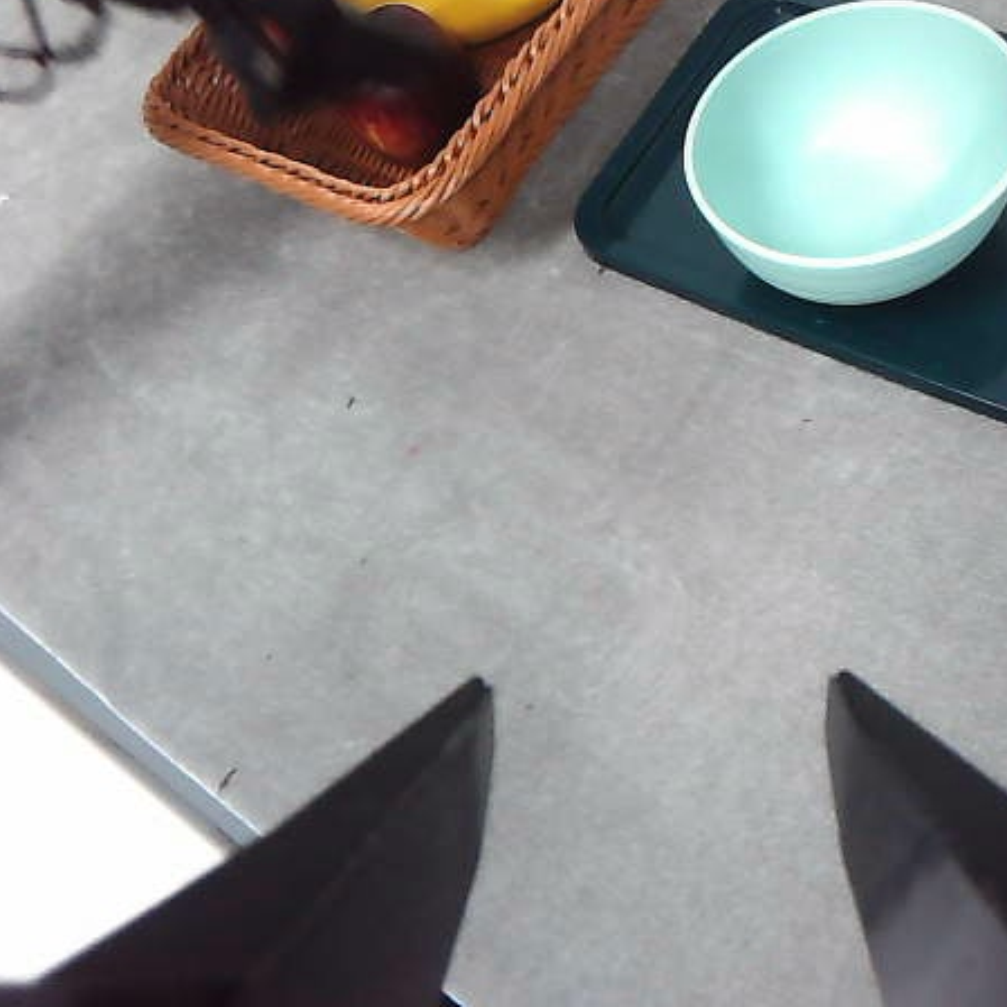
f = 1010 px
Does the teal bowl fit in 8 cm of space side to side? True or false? false
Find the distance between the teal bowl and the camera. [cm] Roughly 40.6 cm.
